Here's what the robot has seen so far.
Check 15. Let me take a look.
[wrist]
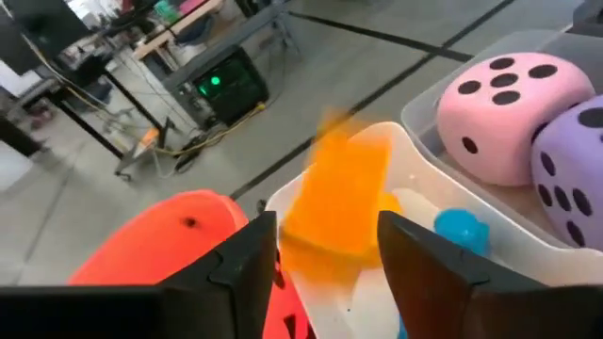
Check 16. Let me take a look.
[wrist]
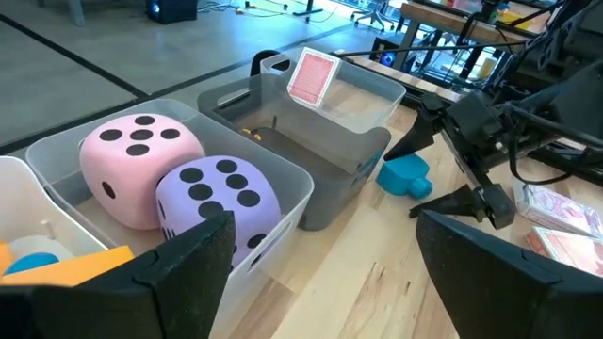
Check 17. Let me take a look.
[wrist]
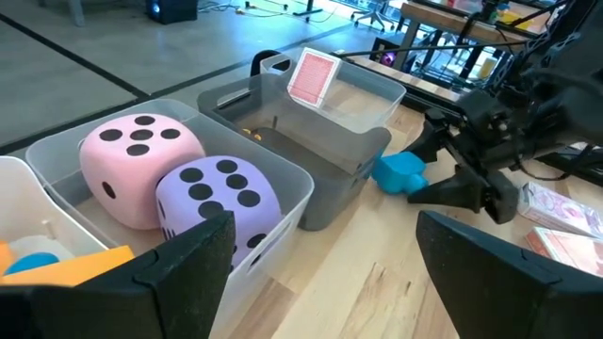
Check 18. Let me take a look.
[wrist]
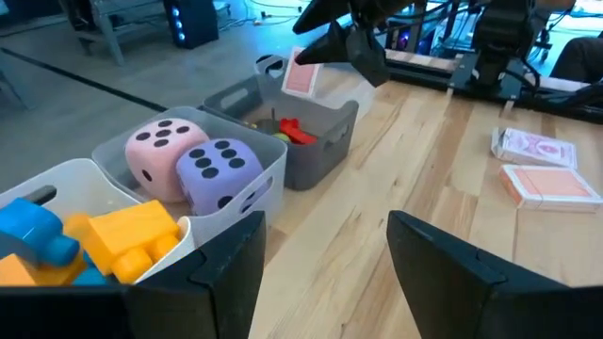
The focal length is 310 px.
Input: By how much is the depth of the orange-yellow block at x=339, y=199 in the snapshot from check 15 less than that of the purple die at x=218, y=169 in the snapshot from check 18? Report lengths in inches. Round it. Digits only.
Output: 8
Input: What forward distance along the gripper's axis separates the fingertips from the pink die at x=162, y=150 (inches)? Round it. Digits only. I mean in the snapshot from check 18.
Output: 9
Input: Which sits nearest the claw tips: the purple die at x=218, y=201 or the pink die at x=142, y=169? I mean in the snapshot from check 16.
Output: purple die
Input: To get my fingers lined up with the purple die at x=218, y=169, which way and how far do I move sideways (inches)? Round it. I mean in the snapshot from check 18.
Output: left 4
